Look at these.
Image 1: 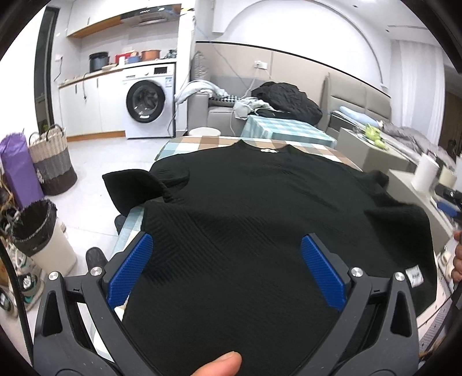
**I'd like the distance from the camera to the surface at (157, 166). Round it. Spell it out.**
Forty-six centimetres.

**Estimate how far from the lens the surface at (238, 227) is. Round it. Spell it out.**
Twenty-nine centimetres.

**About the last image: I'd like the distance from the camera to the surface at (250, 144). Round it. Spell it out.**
Sixty-eight centimetres.

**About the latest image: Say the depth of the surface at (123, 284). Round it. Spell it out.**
Seven centimetres.

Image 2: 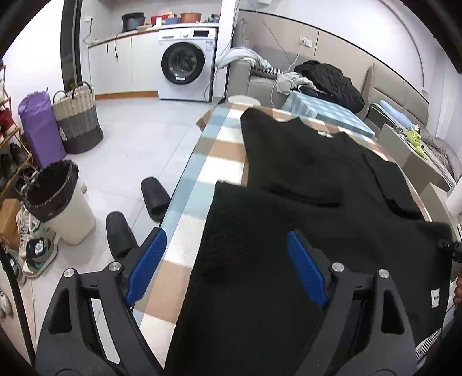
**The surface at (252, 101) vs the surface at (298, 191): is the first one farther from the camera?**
Yes.

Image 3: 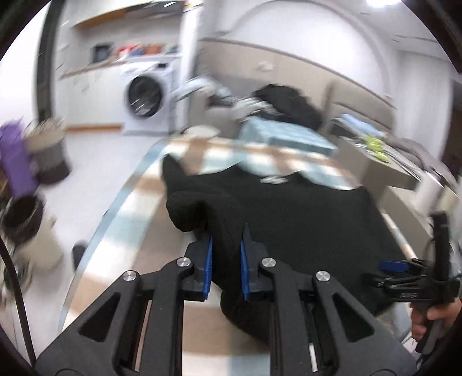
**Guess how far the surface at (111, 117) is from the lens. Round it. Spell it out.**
Two hundred four centimetres.

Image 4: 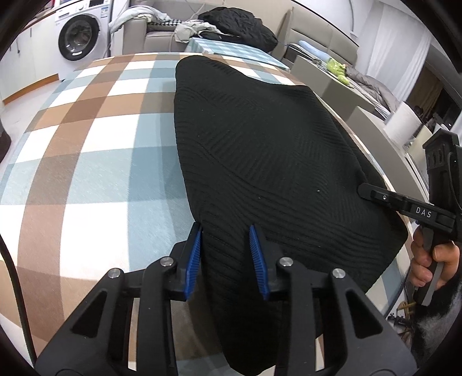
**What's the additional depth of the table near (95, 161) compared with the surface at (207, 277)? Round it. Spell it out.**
Six centimetres.

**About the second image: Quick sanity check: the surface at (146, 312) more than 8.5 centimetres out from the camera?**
Yes.

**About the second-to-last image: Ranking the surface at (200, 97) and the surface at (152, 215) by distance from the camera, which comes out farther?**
The surface at (200, 97).

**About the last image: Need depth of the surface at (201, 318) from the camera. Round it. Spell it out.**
Eleven centimetres.

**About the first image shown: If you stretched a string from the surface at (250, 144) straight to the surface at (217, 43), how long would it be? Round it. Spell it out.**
Two hundred twenty centimetres.

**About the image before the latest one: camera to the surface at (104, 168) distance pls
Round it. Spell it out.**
One hundred thirty-two centimetres.

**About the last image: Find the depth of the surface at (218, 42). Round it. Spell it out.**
One hundred nineteen centimetres.

